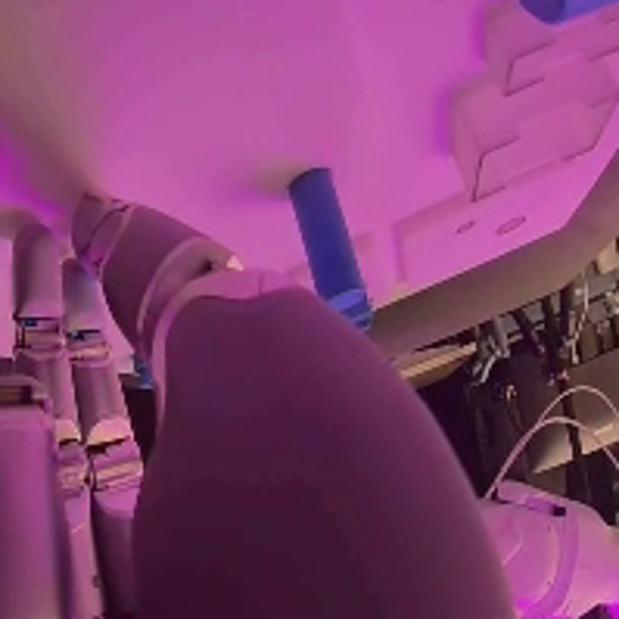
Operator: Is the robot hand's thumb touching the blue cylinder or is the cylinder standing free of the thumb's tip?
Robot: Free of the thumb's tip
Operator: What's the depth of the spot at (331, 237) in this frame, in inches? No need to be exact. Just the number.
Robot: 5
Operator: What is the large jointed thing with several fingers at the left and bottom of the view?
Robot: A robot hand
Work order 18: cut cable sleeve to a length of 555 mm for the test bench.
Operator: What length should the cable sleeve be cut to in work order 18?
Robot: 555 mm
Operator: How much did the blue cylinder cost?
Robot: Can't tell from the photo
